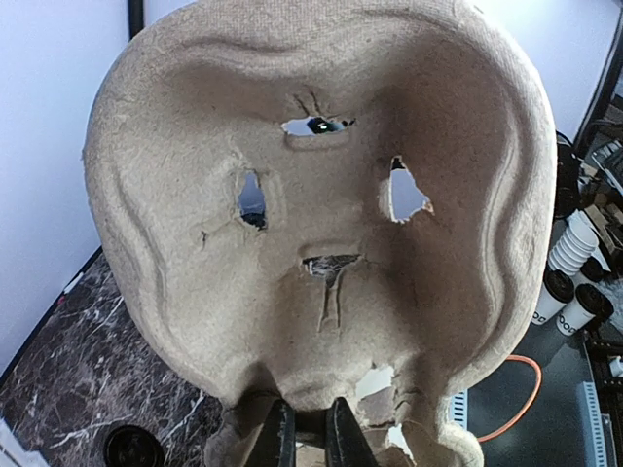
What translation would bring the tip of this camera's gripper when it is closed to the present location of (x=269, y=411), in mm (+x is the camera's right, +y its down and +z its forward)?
(-12, -3, -4)

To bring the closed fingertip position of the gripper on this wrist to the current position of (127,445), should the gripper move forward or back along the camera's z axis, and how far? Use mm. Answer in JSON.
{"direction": "forward", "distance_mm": 284}

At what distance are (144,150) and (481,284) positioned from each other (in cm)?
8.2

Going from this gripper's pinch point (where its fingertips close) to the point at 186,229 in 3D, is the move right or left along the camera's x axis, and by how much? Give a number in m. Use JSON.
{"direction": "left", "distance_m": 0.033}

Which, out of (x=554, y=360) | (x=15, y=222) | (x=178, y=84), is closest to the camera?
(x=178, y=84)

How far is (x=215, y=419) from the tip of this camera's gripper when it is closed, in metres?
0.460

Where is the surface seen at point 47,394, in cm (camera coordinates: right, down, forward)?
(-45.4, 28.3, 42.3)

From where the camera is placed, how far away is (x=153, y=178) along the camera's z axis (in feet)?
0.233

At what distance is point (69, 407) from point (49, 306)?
25.4 cm

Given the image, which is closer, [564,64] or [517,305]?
[517,305]

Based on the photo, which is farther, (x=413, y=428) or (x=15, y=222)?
(x=15, y=222)

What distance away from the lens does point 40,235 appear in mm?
523

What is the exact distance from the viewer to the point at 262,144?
9.5cm

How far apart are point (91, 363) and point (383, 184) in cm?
61.6

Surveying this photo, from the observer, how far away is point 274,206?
106 mm

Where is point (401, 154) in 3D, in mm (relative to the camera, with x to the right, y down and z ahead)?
(29, -24, 93)

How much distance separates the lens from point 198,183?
0.276 feet

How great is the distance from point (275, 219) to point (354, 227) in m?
0.026

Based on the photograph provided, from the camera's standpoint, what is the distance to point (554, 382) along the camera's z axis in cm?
52.8

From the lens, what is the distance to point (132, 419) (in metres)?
0.433

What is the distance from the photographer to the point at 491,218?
62 mm

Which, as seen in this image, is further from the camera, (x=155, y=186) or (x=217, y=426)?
(x=217, y=426)

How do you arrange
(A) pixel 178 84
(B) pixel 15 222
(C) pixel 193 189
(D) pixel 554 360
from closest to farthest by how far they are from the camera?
(A) pixel 178 84, (C) pixel 193 189, (B) pixel 15 222, (D) pixel 554 360

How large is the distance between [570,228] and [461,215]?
787 mm

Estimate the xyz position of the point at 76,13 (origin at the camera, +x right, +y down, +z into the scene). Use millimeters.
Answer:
(-436, -426, 438)

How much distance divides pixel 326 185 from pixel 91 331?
0.634 meters

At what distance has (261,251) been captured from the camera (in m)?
0.110
